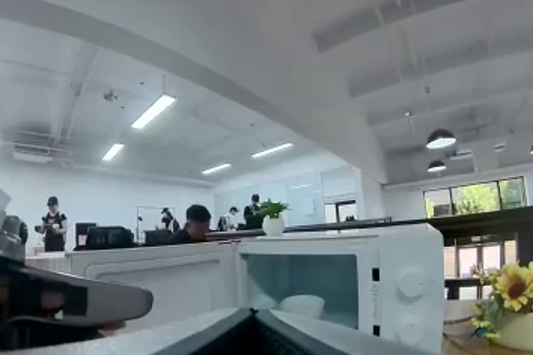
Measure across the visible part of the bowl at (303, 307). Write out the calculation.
Physical span ~ 10.1 cm
Edge pixels: (281, 299), (323, 308)
Apparent span = sqrt((323 - 281)**2 + (308 - 299)**2) = 43 px
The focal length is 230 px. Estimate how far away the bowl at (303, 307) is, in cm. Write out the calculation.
Distance from the camera = focal length * physical span / apparent span = 230 * 10.1 / 43 = 54.0 cm
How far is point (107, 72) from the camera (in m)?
2.862
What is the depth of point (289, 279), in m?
0.730
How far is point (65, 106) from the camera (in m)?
3.295
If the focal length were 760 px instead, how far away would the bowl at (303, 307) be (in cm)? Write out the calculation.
Distance from the camera = focal length * physical span / apparent span = 760 * 10.1 / 43 = 178.5 cm
